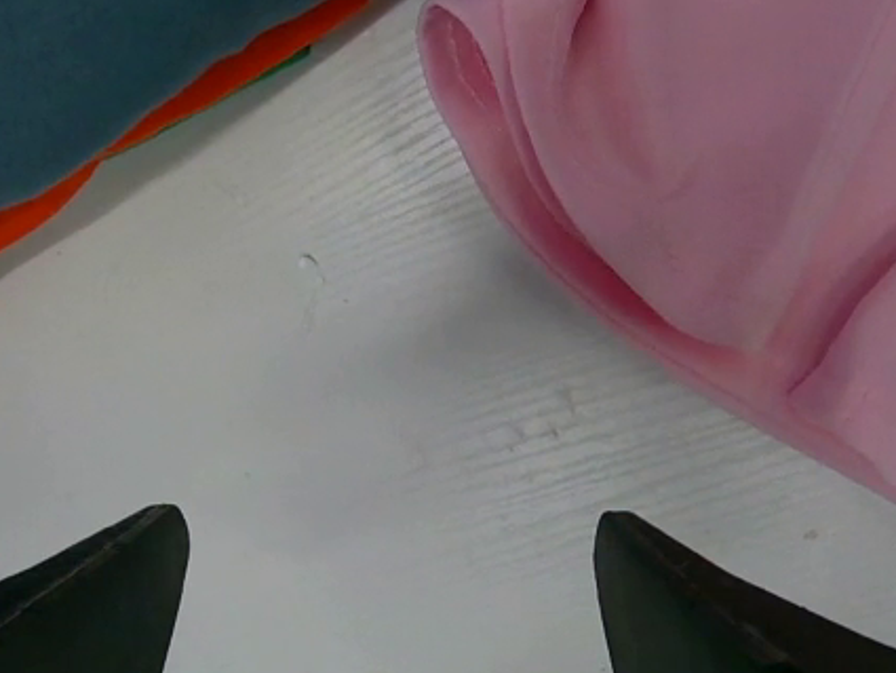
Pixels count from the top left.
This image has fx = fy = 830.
left or right of the jaws: the pink cloth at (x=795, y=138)
A) left
B) right
B)

How far must the end effector move forward until its tips are level with the pink cloth?
A) 93mm
B) 183mm
A)

